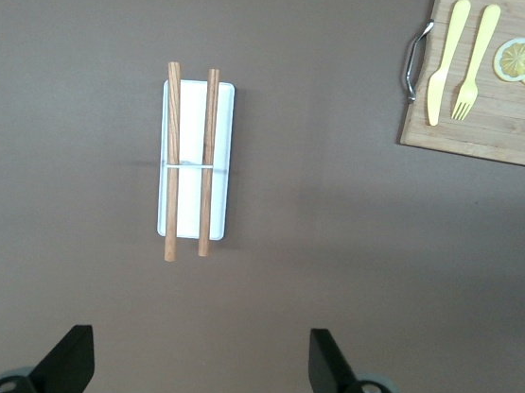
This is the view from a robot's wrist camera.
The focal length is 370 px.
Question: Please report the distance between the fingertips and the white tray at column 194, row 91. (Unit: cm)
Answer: Measured at the fingertips, my distance to the white tray at column 194, row 91 is 44.9 centimeters.

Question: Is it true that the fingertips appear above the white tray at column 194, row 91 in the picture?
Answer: No.

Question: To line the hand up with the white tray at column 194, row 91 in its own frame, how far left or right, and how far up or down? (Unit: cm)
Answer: To line the gripper up with the white tray at column 194, row 91 in its own frame, it should move 3.6 centimeters left and 20.6 centimeters up.

